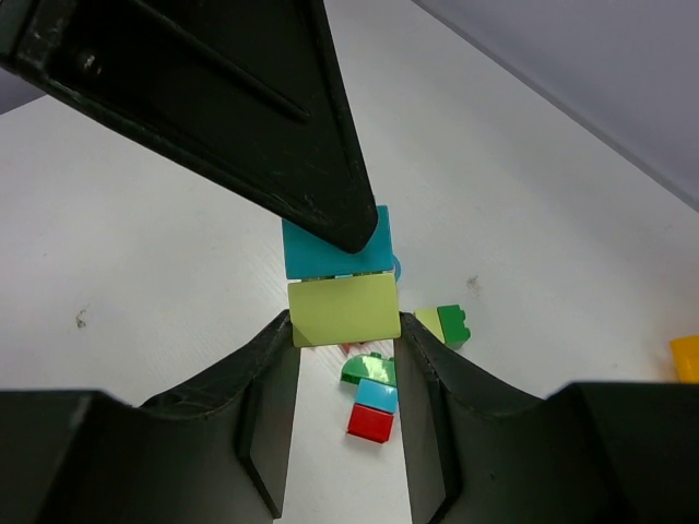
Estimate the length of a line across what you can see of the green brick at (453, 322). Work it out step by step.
Actual size ≈ 3.5 cm
Endpoints: (450, 305), (459, 346)
Size in pixels = √((459 - 450)² + (346 - 305)²) = 42 px
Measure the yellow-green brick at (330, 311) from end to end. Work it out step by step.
Actual size ≈ 3.1 cm
Endpoints: (291, 315), (396, 305)
Size in pixels = √((396 - 291)² + (315 - 305)²) = 105 px
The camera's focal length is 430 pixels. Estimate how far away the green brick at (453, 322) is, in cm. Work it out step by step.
Distance from the camera = focal length · actual size / size in pixels = 430 · 3.5 / 42 = 35.8 cm
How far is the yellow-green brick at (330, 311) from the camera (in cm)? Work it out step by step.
Distance from the camera = focal length · actual size / size in pixels = 430 · 3.1 / 105 = 12.7 cm
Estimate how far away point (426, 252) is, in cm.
41.9
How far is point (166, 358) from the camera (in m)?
0.362
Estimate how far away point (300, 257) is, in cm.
12.6
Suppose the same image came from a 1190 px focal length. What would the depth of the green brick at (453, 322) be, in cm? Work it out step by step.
Distance from the camera = focal length · actual size / size in pixels = 1190 · 3.5 / 42 = 99.2 cm
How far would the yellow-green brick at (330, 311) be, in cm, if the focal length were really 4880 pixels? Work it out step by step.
Distance from the camera = focal length · actual size / size in pixels = 4880 · 3.1 / 105 = 144.1 cm
